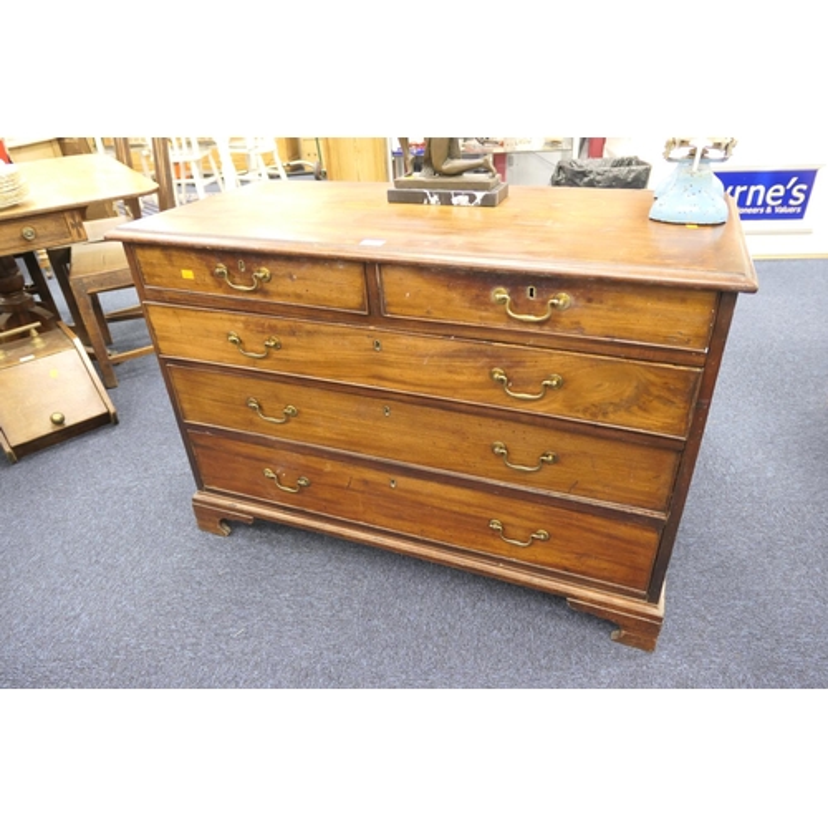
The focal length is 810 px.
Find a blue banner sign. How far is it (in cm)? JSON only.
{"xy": [770, 192], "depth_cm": 351.4}
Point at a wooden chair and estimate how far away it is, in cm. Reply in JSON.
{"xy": [95, 282], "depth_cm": 252.8}
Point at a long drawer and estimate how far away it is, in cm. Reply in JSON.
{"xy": [439, 368], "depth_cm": 154.7}
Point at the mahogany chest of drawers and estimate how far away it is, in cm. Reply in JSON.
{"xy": [446, 376], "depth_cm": 155.0}
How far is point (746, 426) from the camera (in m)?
2.363
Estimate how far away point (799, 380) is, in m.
2.596
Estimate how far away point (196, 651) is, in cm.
173.6
